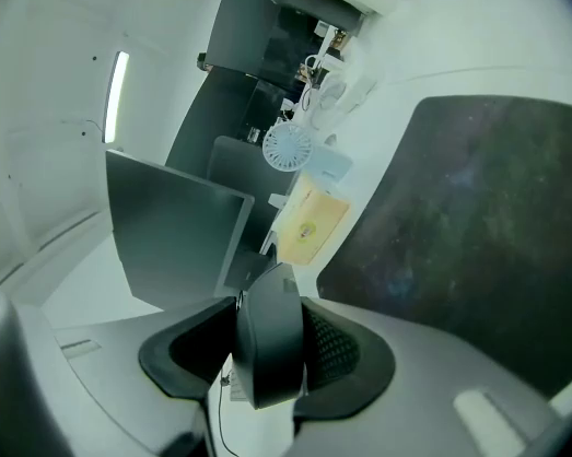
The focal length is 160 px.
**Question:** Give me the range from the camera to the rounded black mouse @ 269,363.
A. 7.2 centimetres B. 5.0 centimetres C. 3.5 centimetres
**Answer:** A. 7.2 centimetres

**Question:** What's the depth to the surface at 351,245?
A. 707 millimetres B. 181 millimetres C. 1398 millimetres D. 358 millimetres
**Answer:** B. 181 millimetres

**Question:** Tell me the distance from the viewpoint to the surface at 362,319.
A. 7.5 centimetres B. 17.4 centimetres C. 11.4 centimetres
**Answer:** A. 7.5 centimetres

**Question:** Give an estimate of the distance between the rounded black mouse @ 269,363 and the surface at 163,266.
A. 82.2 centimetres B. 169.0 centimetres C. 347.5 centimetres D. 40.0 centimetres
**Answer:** D. 40.0 centimetres

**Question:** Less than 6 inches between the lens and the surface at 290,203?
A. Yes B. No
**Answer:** B. No

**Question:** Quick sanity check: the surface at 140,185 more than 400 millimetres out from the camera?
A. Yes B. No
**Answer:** B. No

